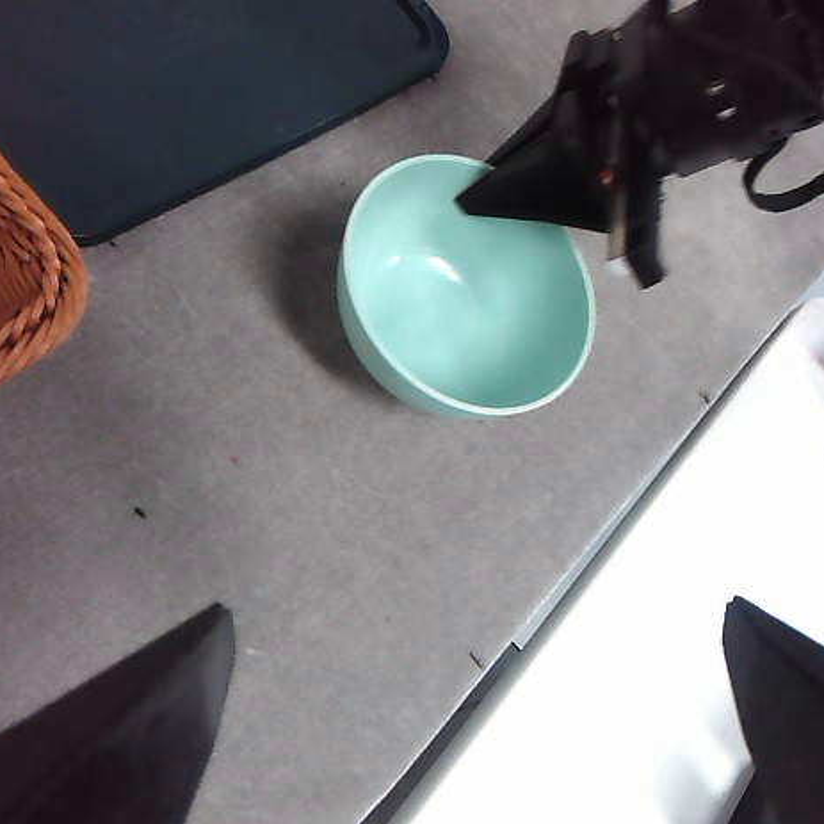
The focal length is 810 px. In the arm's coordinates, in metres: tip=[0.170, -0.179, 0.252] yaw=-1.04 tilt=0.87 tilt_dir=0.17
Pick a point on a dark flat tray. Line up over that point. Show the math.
Dark flat tray: pixel (168, 91)
Where the gripper would land: (259, 737)
Offset right in the picture ≈ -0.077 m
Offset up in the picture ≈ 0.288 m
Picture right, in the arm's axes = (cos(yaw), sin(yaw)) = (cos(-1.04), sin(-1.04)) = (0.506, -0.862)
Picture up, in the arm's axes = (-sin(yaw), cos(yaw)) = (0.862, 0.506)
Move = offset right · picture right + offset up · picture up = -0.077 · (0.506, -0.862) + 0.288 · (0.862, 0.506) = (0.209, 0.212) m
New position = tip + move = (0.170, -0.179) + (0.209, 0.212) = (0.379, 0.033) m
Length of the move = √(0.209² + 0.212²) = 0.298 m
Already lined up (within 0.02 m)? 0.298 ≥ 0.02, so no
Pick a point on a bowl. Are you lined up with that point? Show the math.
Bowl: pixel (468, 283)
Where the gripper would land: (259, 737)
Offset right in the picture ≈ 0.079 m
Offset up in the picture ≈ 0.219 m
Picture right, in the arm's axes = (cos(yaw), sin(yaw)) = (cos(-1.04), sin(-1.04)) = (0.506, -0.862)
Picture up, in the arm's axes = (-sin(yaw), cos(yaw)) = (0.862, 0.506)
Move = offset right · picture right + offset up · picture up = 0.079 · (0.506, -0.862) + 0.219 · (0.862, 0.506) = (0.229, 0.043) m
New position = tip + move = (0.170, -0.179) + (0.229, 0.043) = (0.399, -0.136) m
Length of the move = √(0.229² + 0.043²) = 0.233 m
Lined up (within 0.02 m)? 0.233 ≥ 0.02, so no
